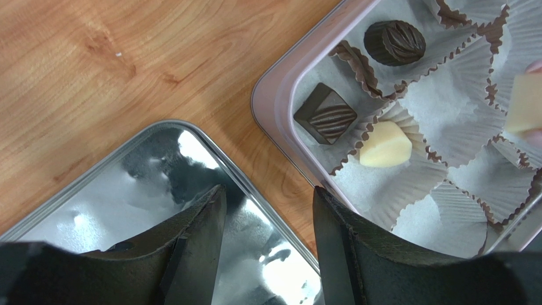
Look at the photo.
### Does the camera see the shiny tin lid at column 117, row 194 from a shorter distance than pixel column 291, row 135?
No

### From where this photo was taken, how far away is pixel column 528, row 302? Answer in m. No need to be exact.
It's about 0.03 metres away.

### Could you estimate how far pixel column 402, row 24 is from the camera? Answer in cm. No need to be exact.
It's about 16 centimetres away.

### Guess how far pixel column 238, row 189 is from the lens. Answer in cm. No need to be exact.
Looks like 17 centimetres.

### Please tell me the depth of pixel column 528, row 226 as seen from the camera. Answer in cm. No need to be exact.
It's about 19 centimetres away.

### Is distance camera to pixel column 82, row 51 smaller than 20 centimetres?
Yes

